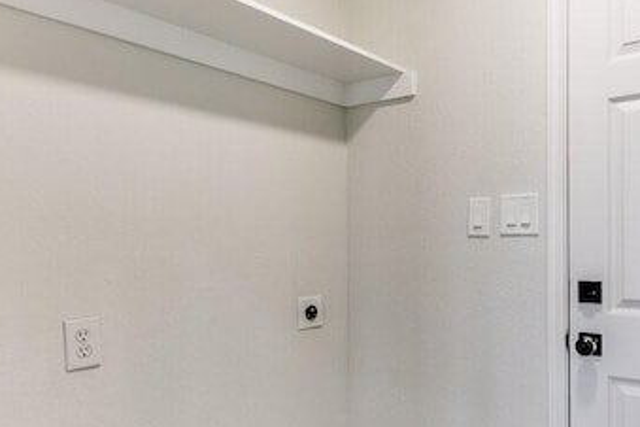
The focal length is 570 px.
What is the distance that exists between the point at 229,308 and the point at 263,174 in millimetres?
449

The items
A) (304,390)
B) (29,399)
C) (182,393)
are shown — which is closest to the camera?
(29,399)

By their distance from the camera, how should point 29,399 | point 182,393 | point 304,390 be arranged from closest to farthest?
point 29,399 < point 182,393 < point 304,390

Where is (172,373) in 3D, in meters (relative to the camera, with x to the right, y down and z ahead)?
(-0.40, 0.45, 1.66)

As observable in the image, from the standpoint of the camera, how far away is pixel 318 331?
6.76 feet

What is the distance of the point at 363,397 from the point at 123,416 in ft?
2.86

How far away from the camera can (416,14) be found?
201 cm

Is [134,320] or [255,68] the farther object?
[255,68]

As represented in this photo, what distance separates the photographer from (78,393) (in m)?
1.49

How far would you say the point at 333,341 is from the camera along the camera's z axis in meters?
2.11

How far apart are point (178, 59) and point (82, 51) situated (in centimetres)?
26

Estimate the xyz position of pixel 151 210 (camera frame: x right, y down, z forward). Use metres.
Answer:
(-0.45, 0.00, 1.65)

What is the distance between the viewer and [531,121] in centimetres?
168

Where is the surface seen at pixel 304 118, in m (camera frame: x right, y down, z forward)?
(-0.04, -0.33, 2.07)

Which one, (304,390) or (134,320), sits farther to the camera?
(304,390)

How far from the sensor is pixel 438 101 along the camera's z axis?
1.92 m

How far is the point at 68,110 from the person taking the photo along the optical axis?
153 centimetres

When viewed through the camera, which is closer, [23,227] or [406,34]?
[23,227]

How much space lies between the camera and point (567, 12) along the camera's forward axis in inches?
63.6

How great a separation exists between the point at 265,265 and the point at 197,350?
0.35 metres

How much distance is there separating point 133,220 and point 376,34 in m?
1.11

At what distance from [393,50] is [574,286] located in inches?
41.6

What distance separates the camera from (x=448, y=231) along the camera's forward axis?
73.8 inches
